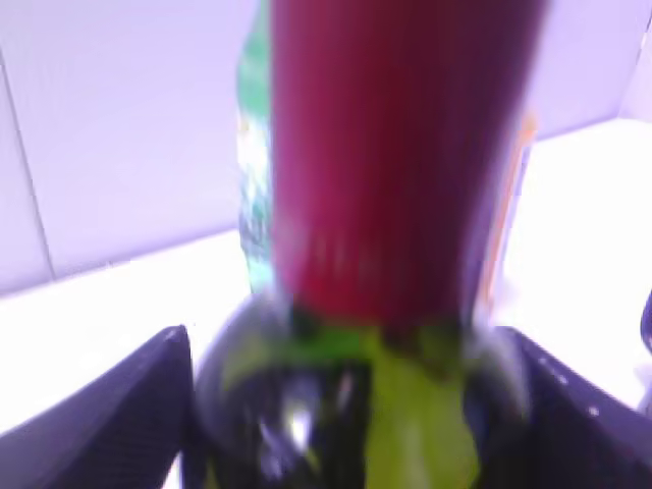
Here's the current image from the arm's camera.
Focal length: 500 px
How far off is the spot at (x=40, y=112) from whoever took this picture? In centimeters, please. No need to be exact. approx. 30 centimeters
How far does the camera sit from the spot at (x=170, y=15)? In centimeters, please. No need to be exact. approx. 32 centimeters
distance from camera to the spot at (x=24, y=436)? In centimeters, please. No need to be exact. approx. 7 centimeters
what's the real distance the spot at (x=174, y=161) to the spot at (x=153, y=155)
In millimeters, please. approx. 16 millimeters
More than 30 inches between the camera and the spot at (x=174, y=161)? nope
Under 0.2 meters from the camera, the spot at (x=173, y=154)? nope
